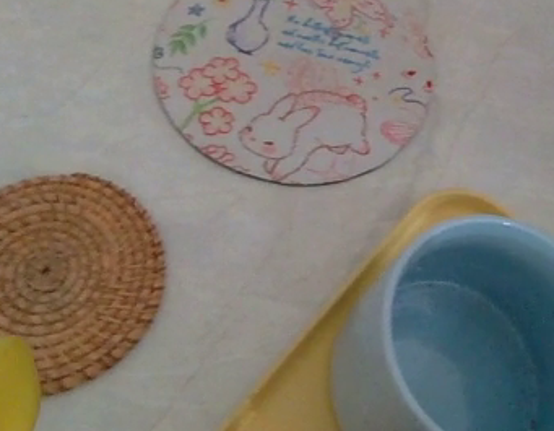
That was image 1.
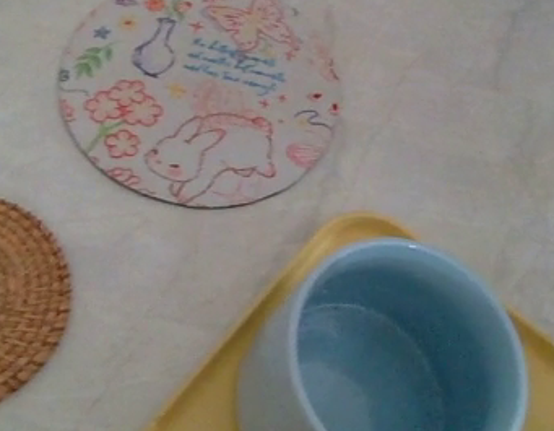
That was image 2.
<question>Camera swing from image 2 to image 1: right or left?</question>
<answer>left</answer>
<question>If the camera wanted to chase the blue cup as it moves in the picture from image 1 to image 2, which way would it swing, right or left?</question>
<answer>left</answer>
